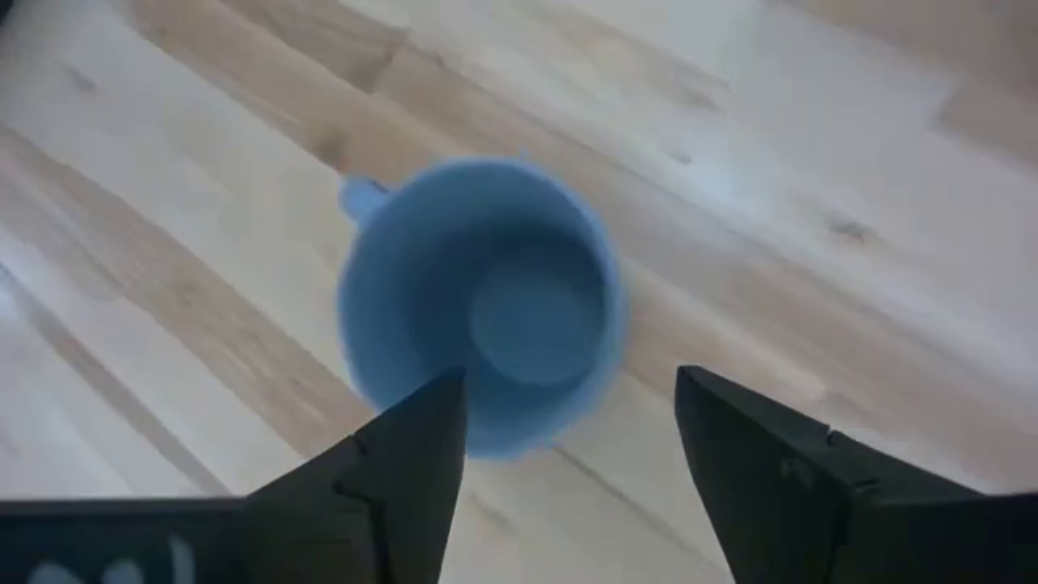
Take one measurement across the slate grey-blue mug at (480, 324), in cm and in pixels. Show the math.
True span ≈ 8.5 cm
Edges: (480, 159), (480, 456)
Span in the image = 456 - 159 = 297 px
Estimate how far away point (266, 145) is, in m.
0.297
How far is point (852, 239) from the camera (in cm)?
21.5
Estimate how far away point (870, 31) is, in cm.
21.9
